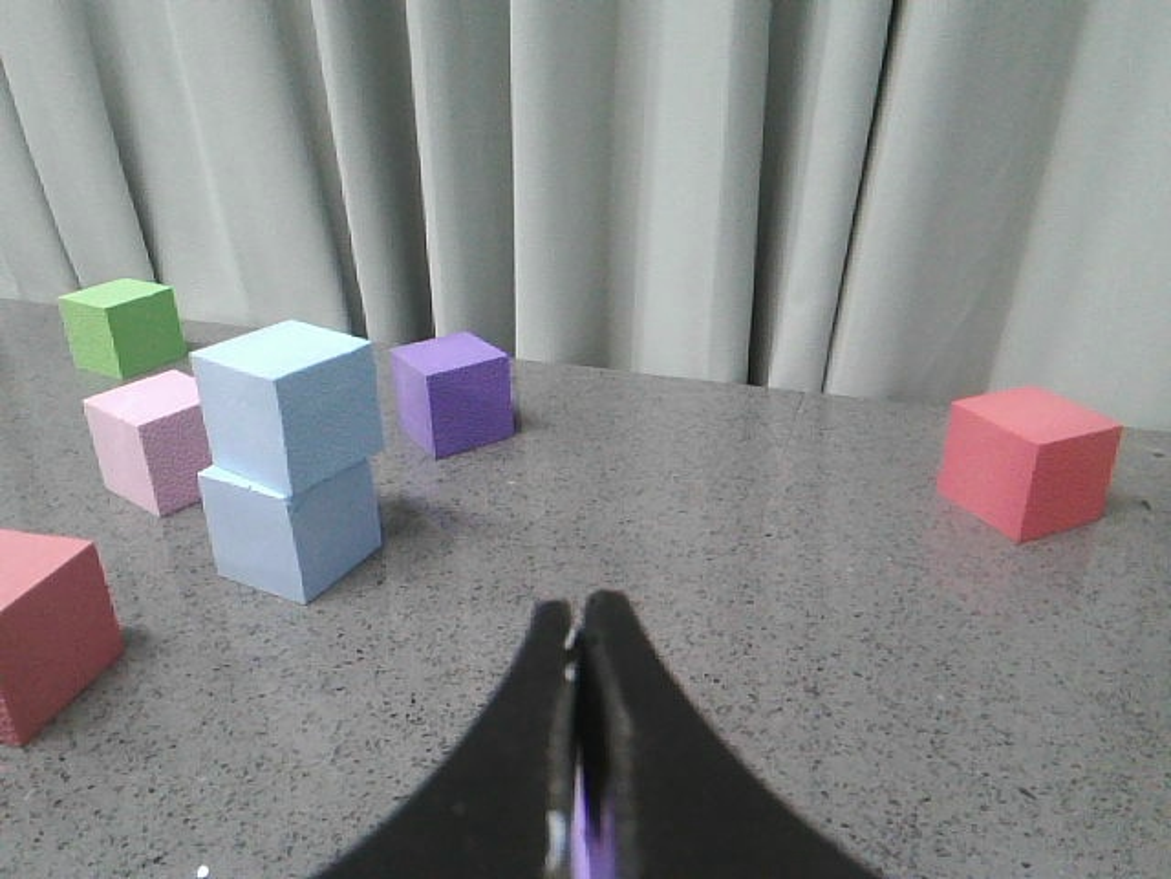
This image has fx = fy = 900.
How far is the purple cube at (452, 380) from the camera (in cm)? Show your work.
True size ≈ 7.8 cm
Edges: (445, 337), (463, 449)
Apparent size = √((463 - 445)² + (449 - 337)²) = 113 px
Depth = focal length × true size / apparent size = 900 × 7.8 / 113 = 62.1 cm
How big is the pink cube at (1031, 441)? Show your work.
True size ≈ 8.7 cm
Edges: (1010, 535), (1043, 390)
Apparent size = √((1043 - 1010)² + (535 - 390)²) = 149 px
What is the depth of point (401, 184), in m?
0.766
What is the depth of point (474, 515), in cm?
52.3
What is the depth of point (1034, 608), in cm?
43.5
